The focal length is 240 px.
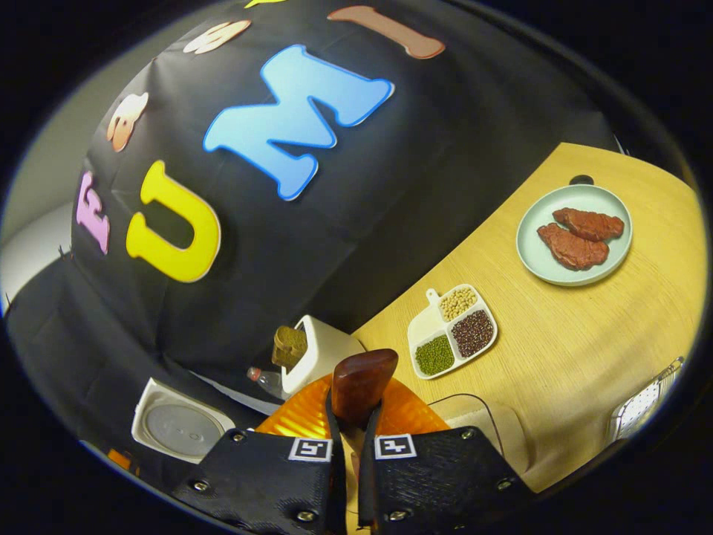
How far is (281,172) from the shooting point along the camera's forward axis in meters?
0.453

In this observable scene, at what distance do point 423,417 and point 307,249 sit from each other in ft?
1.588

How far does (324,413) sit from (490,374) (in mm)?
268

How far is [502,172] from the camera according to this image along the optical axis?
426 millimetres

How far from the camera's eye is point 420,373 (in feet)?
1.145

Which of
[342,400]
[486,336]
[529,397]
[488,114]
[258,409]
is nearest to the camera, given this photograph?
[342,400]

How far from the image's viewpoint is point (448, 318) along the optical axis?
1.231 ft

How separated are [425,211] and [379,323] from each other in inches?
12.28

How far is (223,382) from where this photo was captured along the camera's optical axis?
27.55 inches

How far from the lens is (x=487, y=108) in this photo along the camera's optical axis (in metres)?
0.356

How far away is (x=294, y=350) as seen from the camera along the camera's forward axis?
407 millimetres

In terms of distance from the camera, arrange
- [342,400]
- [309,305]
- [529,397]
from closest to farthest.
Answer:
1. [342,400]
2. [529,397]
3. [309,305]

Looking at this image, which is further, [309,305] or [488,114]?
[309,305]

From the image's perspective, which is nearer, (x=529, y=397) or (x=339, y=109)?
(x=529, y=397)

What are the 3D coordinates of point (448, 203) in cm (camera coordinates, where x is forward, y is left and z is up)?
(47.0, -19.5, 15.4)

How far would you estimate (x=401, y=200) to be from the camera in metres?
0.473

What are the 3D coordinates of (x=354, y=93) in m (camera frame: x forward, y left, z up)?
(0.367, 0.001, 0.400)

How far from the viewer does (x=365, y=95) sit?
369 millimetres

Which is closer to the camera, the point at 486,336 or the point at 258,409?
the point at 486,336

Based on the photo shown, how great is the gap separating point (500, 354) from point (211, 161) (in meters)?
0.696

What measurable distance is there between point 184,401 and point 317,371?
32.4 centimetres

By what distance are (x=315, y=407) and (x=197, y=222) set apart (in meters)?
0.589

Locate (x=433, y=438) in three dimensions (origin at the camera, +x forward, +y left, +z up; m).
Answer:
(0.064, -0.029, -0.071)
